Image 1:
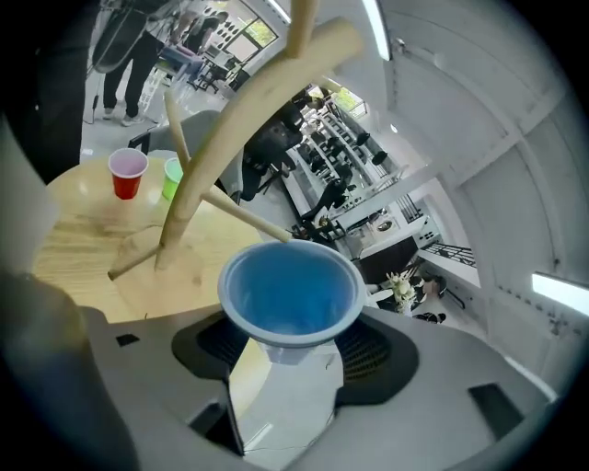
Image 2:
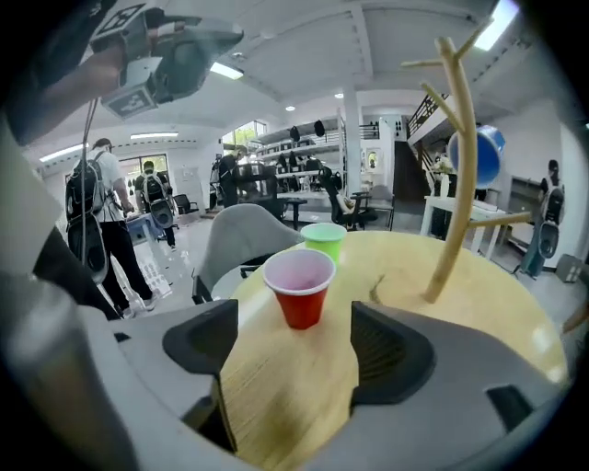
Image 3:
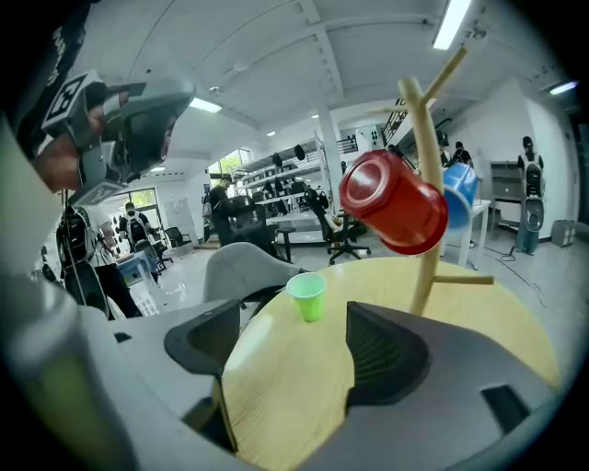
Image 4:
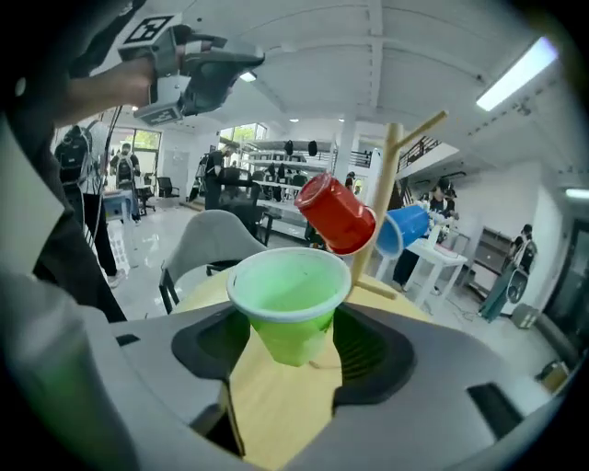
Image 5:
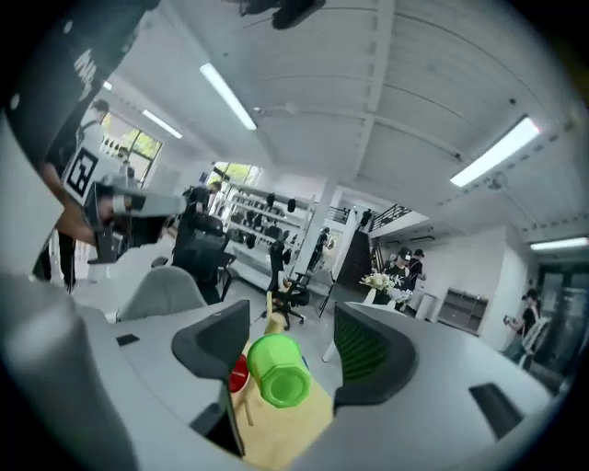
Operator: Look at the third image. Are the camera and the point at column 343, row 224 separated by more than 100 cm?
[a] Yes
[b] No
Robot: [a] Yes
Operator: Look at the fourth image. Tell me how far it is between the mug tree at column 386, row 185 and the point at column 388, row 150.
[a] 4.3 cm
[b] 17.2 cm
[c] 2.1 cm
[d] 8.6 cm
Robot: [a] 4.3 cm
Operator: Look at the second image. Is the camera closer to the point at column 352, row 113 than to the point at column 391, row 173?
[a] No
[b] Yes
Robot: [b] Yes
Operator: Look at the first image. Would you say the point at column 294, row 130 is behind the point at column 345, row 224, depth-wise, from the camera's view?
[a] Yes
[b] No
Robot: [b] No
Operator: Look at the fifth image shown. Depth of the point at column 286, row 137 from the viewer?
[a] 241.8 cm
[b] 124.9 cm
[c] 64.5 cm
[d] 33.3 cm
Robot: [a] 241.8 cm
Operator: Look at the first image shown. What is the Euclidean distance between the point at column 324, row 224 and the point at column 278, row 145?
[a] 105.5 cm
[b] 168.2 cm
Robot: [a] 105.5 cm
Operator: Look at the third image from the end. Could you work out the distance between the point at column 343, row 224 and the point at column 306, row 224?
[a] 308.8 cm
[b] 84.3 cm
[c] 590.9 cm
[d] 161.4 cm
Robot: [d] 161.4 cm
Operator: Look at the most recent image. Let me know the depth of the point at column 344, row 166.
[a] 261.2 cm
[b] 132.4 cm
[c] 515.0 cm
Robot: [a] 261.2 cm
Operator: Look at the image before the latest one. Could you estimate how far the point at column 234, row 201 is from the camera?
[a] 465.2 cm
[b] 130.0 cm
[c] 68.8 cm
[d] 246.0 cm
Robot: [b] 130.0 cm
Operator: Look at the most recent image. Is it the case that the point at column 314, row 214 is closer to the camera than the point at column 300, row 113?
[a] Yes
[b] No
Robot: [b] No
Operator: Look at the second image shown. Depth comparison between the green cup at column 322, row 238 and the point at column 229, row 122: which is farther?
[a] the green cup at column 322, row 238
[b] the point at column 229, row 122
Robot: [b] the point at column 229, row 122
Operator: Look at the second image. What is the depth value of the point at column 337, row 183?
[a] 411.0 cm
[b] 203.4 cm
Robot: [b] 203.4 cm
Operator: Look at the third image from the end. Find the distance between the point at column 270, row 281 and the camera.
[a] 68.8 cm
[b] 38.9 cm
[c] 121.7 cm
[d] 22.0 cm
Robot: [a] 68.8 cm
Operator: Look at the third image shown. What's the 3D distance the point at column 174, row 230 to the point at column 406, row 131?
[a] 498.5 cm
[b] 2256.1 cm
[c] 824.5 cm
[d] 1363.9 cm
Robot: [c] 824.5 cm
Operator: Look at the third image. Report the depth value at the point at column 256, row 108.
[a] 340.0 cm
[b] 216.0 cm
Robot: [b] 216.0 cm
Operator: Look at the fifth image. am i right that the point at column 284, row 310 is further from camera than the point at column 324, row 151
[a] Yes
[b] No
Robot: [b] No
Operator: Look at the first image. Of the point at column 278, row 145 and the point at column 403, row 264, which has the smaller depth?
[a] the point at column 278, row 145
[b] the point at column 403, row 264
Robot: [a] the point at column 278, row 145
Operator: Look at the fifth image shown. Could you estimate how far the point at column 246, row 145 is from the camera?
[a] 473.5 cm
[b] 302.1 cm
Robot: [b] 302.1 cm
